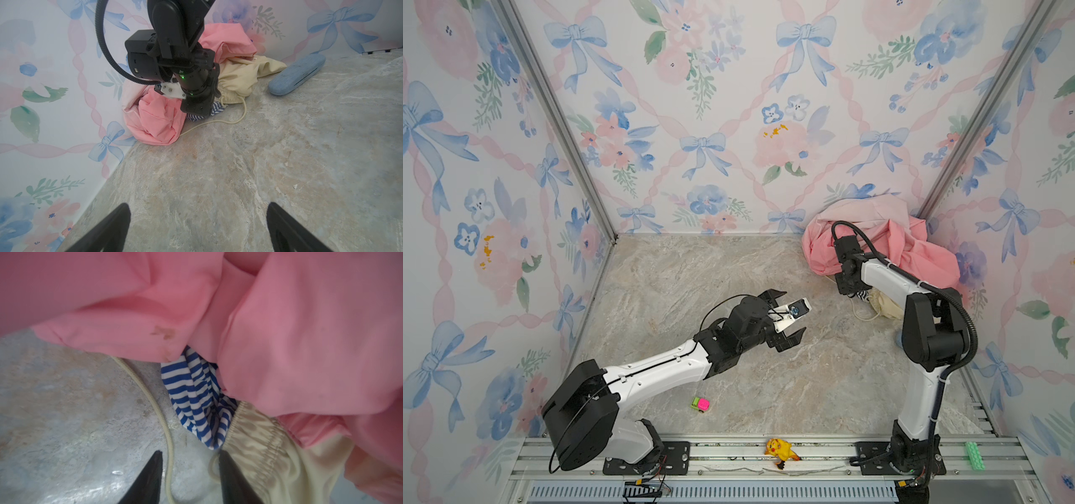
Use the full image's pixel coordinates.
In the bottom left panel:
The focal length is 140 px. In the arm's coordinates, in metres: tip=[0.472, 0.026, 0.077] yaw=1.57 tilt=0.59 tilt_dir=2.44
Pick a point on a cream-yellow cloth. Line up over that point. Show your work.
Cream-yellow cloth: at (261, 448)
Spot straight below the gripper: (169, 427)
Gap right in the picture ≈ 0.068 m
Gap up in the picture ≈ -0.010 m
Picture right, in the arm's axes = (cos(yaw), sin(yaw)) = (cos(1.57), sin(1.57)) = (0.001, 1.000)
Picture up, in the arm's axes = (-sin(yaw), cos(yaw)) = (-1.000, 0.001)
Move = gap right × picture right + gap up × picture up = 0.068 × (0.001, 1.000) + (-0.010) × (-1.000, 0.001) = (0.010, 0.068) m
Target = tip + move = (0.472, 0.026) + (0.010, 0.068) = (0.482, 0.094) m
Distance to move = √(0.010² + 0.068²) = 0.069 m
Lined up before moving (within 0.02 m)? 0.069 ≥ 0.02, so no
